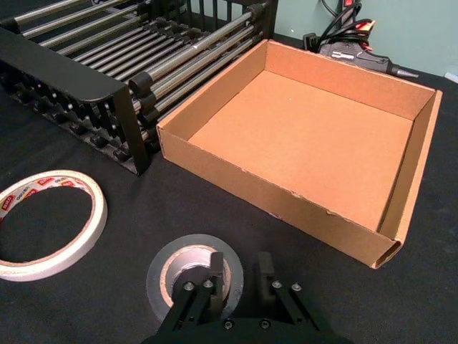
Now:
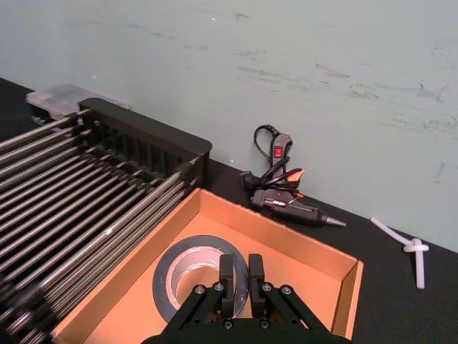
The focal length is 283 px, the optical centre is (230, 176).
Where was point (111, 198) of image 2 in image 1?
hidden
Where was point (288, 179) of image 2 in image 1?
[358, 29]
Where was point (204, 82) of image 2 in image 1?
out of view
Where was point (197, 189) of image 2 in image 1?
[265, 40]
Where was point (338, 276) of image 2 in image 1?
[410, 115]
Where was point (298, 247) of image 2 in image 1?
[369, 88]
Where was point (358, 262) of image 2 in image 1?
[437, 92]
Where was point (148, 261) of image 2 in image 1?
[224, 99]
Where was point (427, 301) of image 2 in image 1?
out of view
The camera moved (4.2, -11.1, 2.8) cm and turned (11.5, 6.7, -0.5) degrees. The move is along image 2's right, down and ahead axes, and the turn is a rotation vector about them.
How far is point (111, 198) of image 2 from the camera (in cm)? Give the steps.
Match in image 1: hidden, so can't triangulate
Depth by eye: about 36.6 cm
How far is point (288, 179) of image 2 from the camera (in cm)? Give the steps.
Match in image 1: (358, 29)
Lens distortion: small
With the camera's turn undone = (358, 29) rotated by (-11.5, -6.7, 0.5) degrees = (313, 100)
Disparity in y = 100 - 179 = -79 px
Pixels from centre = 100 - 176 = -76 px
Depth = (focal length * move down - pixels from centre * move ahead) / disparity = (283 * (-11.1) - (-76) * 2.8) / (-79) = (-3141.3 - (-212.8)) / (-79) = -2928.5 / (-79) = 37.1 cm
